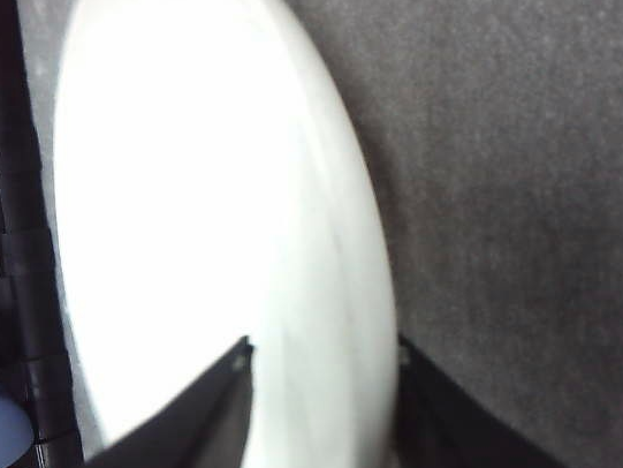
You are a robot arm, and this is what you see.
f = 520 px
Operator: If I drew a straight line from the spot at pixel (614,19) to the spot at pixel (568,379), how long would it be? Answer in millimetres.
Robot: 83
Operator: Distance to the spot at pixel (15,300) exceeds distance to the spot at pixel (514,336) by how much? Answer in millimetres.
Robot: 155
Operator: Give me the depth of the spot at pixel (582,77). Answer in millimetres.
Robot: 114
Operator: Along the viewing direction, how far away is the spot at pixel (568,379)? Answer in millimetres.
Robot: 129
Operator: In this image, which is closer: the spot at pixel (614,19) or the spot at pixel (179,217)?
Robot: spot at pixel (614,19)
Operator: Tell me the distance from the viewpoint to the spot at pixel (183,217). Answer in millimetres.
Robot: 210
